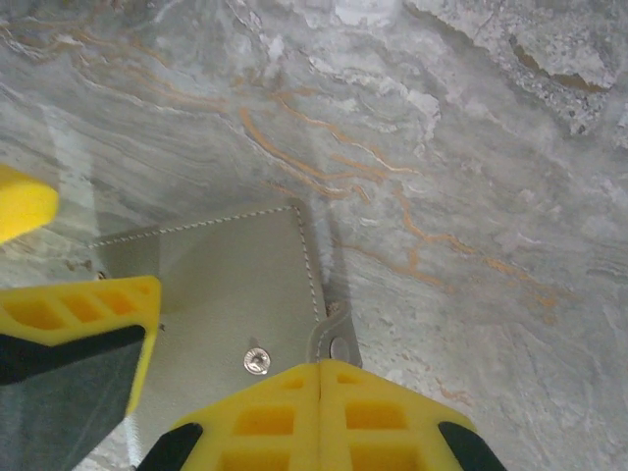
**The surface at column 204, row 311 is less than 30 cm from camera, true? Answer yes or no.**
Yes.

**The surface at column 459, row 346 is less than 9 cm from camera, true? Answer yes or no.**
No.

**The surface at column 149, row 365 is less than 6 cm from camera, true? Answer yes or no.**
No.

